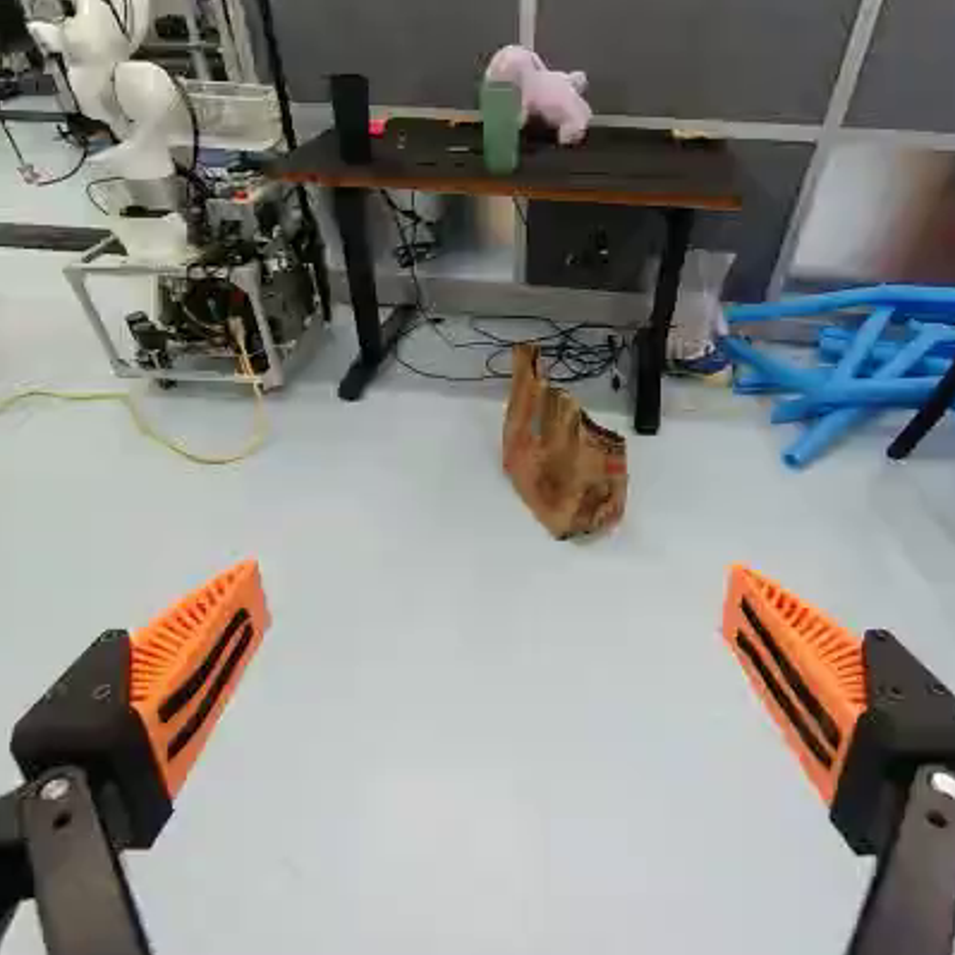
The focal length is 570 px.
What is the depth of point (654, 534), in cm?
133.3
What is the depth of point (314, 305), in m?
1.962
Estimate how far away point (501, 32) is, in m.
1.593
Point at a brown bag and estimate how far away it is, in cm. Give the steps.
Location: (563, 451)
Opposite edges: (508, 401), (618, 521)
Apparent size = sqrt((618 - 508)**2 + (521 - 401)**2) = 163 px
Actual size ~ 38.4 cm
Depth = focal length * actual size / apparent size = 570 * 38.4 / 163 = 134.3 cm
